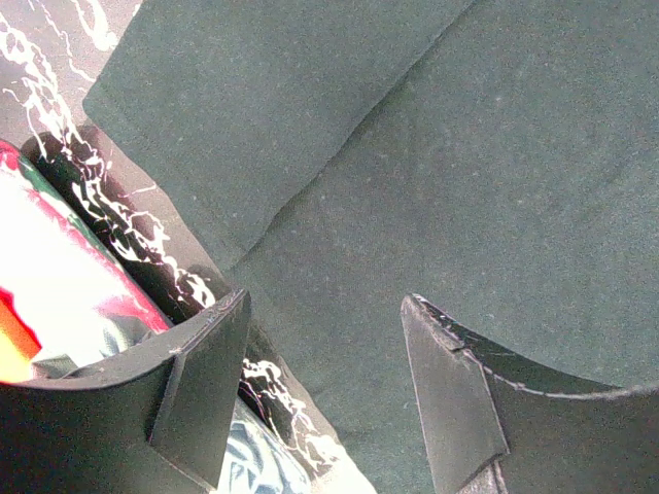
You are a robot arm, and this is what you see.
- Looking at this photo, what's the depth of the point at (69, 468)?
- 0.055 meters from the camera.
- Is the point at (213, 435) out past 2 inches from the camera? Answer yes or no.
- Yes.
